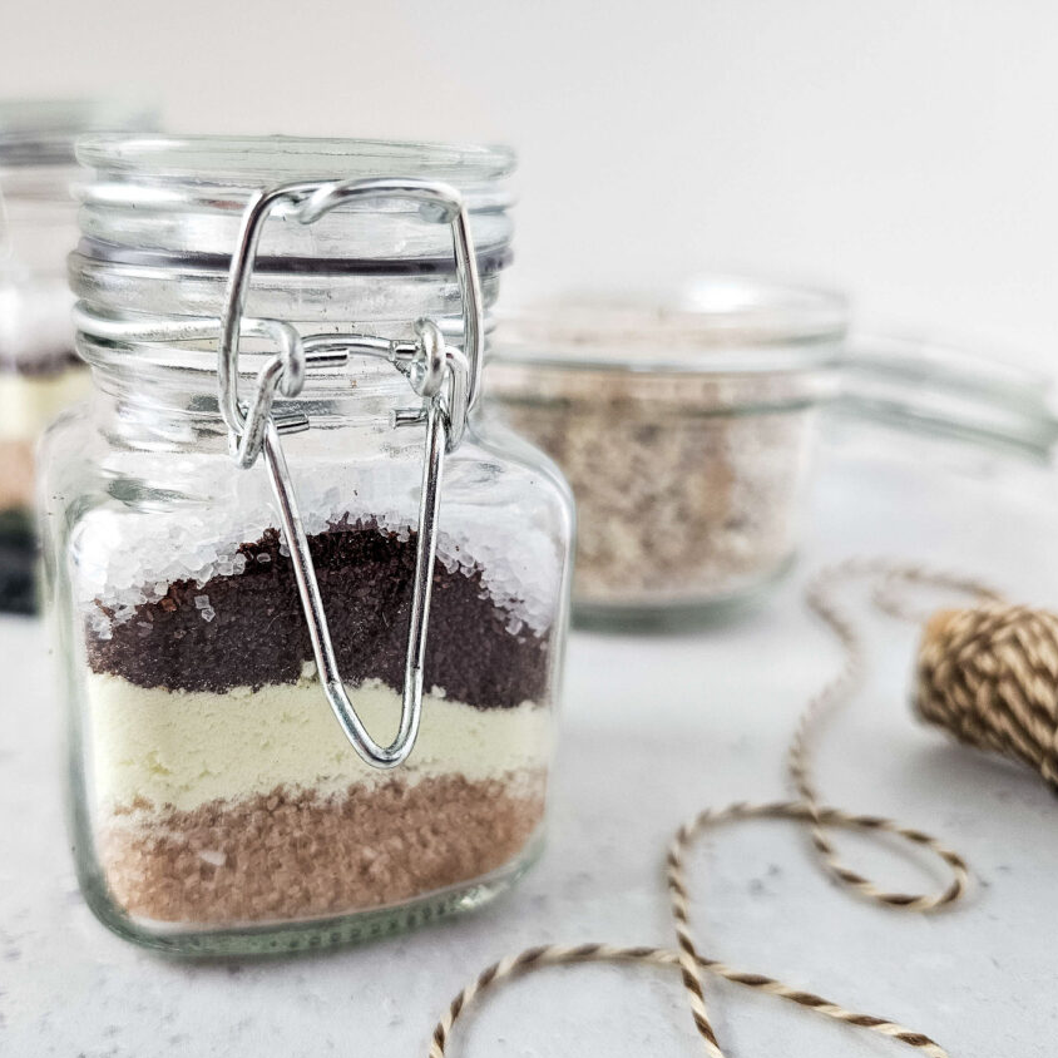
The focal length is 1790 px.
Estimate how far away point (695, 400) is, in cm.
28.4
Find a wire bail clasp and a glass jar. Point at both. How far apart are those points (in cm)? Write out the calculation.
Wire bail clasp: pixel (421, 371), depth ≈ 19.1 cm
Glass jar: pixel (300, 547), depth ≈ 18.8 cm
Offset across the image ≈ 2.3 cm
Depth offset = 19.1 − 18.8 = 0.3 cm
Straight-line distance = √(offset across the image² + depth offset²) = √(2.3² + 0.3²) = 2.3 cm
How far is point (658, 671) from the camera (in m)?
0.29
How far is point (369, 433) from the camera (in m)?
0.20
